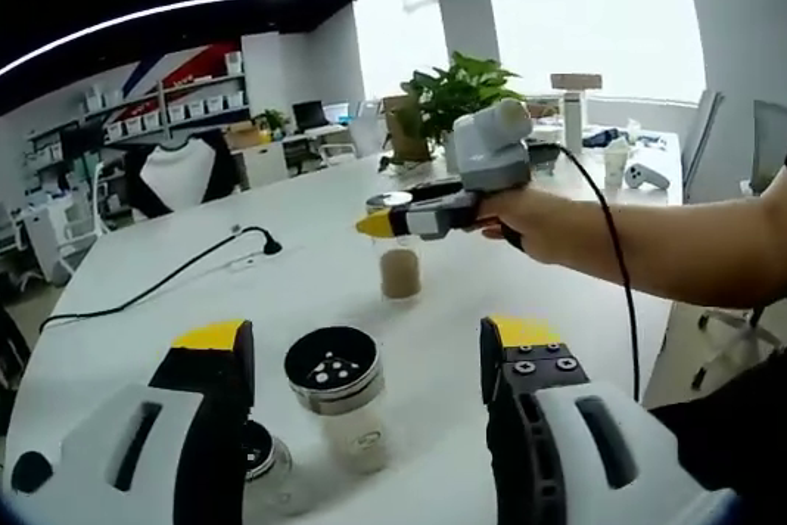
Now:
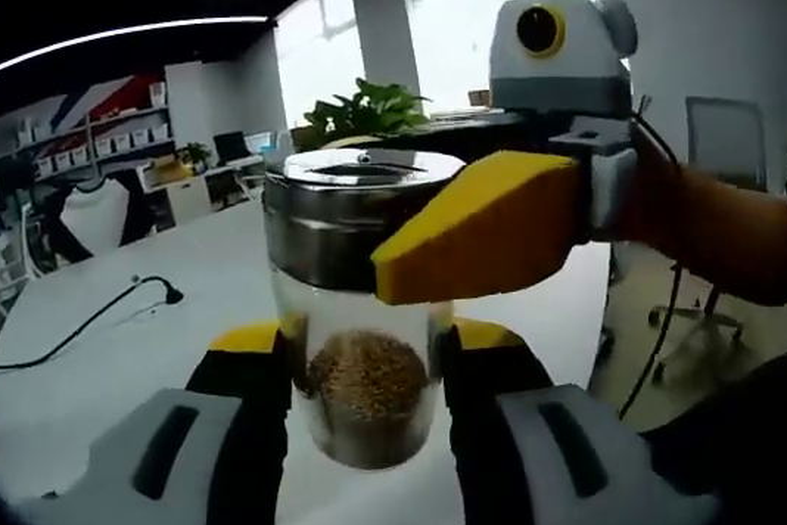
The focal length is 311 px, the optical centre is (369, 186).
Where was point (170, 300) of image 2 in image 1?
[268, 250]
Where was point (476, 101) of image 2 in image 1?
[558, 83]
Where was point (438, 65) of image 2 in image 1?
[520, 45]
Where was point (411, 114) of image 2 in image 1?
[505, 89]
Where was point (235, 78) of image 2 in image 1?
[312, 49]
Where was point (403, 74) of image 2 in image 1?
[486, 50]
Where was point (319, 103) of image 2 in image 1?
[415, 74]
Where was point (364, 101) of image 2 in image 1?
[460, 73]
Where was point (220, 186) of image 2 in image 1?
[295, 154]
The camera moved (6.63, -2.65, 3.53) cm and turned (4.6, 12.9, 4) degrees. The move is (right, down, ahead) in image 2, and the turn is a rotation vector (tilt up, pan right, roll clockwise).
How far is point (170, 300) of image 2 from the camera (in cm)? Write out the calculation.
Match in image 1: (268, 250)
Lens distortion: too large to triangulate
Estimated depth ≈ 44.9 cm
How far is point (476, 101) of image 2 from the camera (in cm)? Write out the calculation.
Match in image 1: (558, 83)
Lens distortion: too large to triangulate
Estimated depth ≈ 161.9 cm
